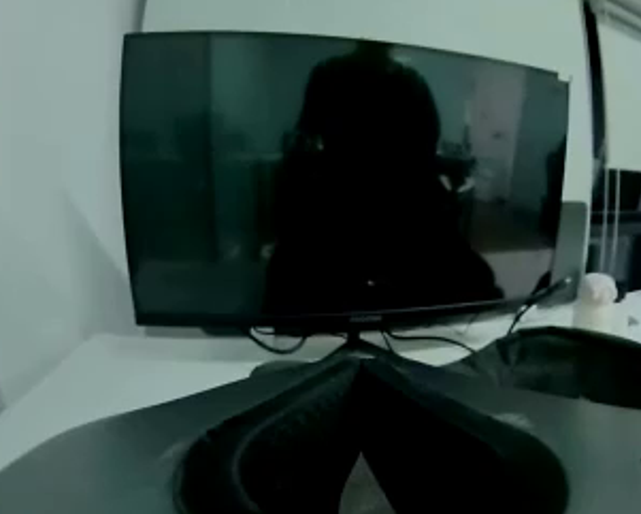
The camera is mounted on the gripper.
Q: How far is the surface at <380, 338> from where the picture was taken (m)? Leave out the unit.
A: 0.576
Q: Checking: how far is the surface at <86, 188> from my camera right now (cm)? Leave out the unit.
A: 56.0
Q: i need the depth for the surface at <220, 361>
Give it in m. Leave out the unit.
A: 0.521
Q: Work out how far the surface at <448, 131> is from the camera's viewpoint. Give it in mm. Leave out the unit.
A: 360
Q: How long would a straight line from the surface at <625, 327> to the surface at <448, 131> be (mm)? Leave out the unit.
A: 541
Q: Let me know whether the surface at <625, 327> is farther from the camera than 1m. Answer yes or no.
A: No.
